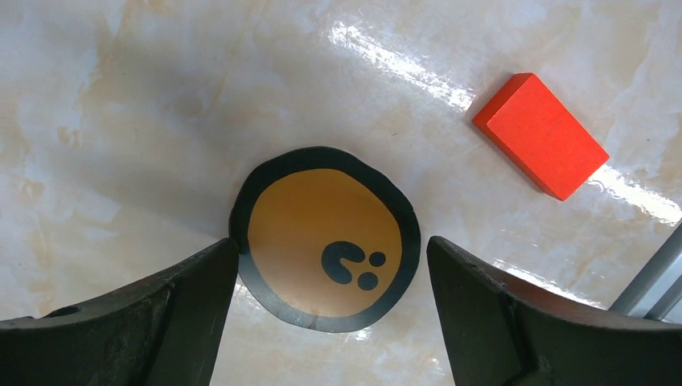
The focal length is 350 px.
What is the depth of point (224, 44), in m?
0.129
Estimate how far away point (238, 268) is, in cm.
15.7
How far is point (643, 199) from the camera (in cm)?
16.0
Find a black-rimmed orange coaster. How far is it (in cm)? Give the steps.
Location: (325, 227)
Endpoints: (241, 190), (404, 292)
Apparent size = sqrt((404 - 241)^2 + (292 - 190)^2) = 192 px
Real size: about 8.9 cm
Depth = focal length * real size / apparent size = 350 * 8.9 / 192 = 16.2 cm
